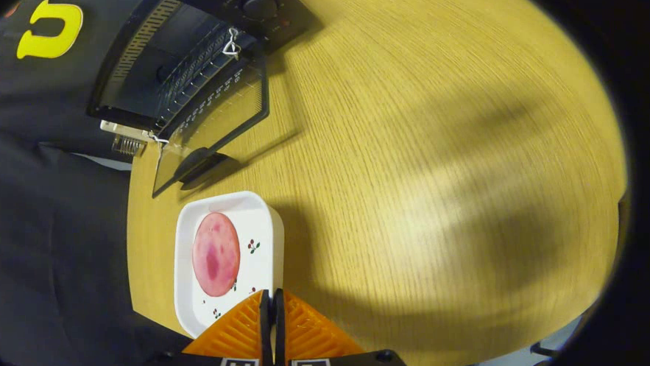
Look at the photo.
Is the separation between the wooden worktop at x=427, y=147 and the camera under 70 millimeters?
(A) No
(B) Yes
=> A
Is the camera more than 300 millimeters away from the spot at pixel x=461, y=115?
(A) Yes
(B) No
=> B
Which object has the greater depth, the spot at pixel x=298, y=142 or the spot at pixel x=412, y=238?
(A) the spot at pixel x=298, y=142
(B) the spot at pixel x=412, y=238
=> A
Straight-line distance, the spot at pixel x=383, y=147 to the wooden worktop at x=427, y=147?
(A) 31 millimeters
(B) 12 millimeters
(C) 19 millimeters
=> A
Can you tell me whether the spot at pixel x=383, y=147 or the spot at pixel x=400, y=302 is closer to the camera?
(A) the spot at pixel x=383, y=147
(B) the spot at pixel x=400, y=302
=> B
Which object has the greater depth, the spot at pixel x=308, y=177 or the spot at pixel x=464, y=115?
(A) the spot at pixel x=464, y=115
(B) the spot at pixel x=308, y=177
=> B
